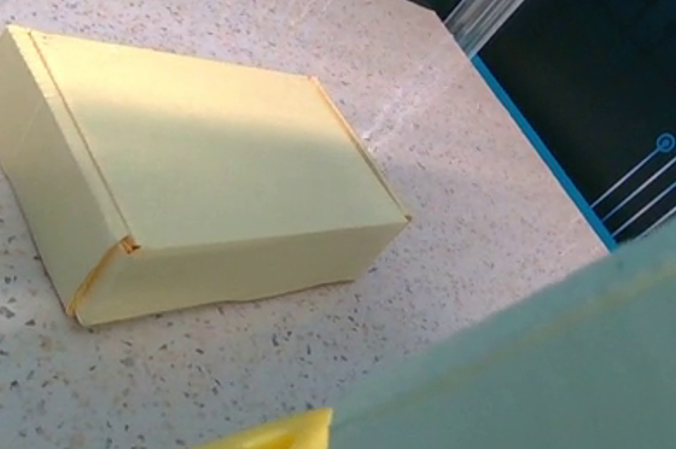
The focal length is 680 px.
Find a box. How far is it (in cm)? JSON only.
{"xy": [182, 182], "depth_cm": 24.1}
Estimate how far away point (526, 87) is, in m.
0.74
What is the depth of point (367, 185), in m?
0.32
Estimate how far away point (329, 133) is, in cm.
33.1
